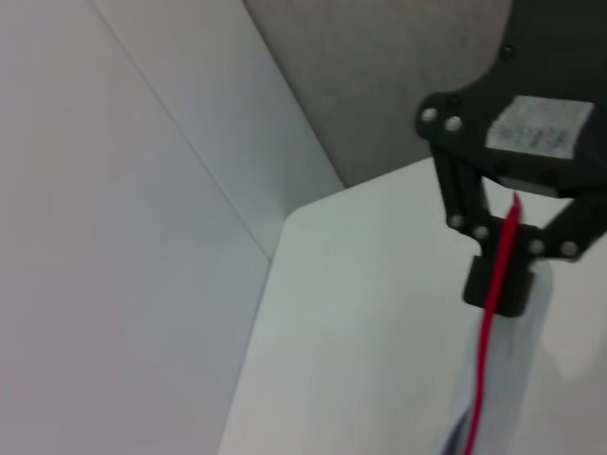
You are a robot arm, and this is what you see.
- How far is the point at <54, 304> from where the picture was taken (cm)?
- That's 40.3 cm.
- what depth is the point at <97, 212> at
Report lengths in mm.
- The camera is 464 mm from the point at <97, 212>.
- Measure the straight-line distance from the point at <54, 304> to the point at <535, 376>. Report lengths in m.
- About 0.342 m, straight-line.
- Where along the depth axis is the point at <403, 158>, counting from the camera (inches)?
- Roughly 39.8 in.
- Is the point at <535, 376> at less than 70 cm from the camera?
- Yes.
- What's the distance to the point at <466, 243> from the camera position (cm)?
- Maybe 57.1 cm.
